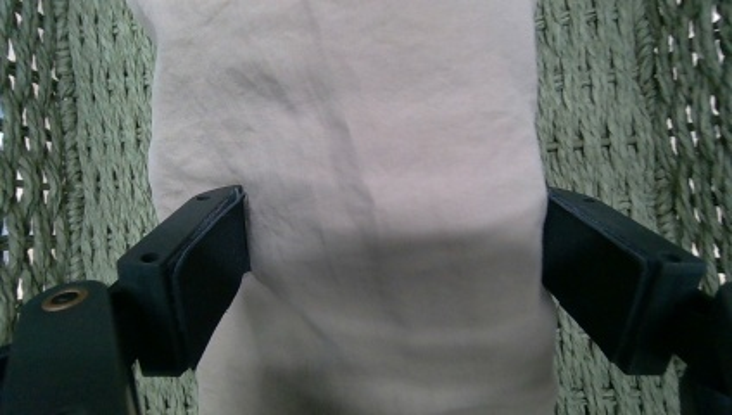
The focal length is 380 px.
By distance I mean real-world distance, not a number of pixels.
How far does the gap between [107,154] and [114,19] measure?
61 millimetres

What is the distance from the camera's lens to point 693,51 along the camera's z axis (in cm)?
13.4

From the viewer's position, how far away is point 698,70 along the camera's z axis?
0.133 m

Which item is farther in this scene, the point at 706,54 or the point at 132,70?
the point at 132,70

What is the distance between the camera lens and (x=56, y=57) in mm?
166

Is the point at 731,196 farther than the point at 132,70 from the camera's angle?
No

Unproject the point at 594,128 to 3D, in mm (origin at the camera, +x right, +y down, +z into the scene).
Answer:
(93, -32, 151)

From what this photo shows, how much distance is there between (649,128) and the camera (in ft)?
0.487

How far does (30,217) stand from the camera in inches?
5.75

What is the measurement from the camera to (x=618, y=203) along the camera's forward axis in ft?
0.490

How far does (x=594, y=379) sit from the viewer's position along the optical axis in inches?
5.83

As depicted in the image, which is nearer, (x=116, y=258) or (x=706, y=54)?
(x=706, y=54)

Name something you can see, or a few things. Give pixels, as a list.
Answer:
- cloth [353, 173]

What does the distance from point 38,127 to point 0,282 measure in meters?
0.062

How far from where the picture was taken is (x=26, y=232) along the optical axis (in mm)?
144

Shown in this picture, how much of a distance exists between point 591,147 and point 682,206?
1.49 inches

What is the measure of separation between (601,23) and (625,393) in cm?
14.9

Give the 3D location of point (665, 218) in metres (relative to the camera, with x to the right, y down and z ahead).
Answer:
(0.117, 0.004, 0.146)
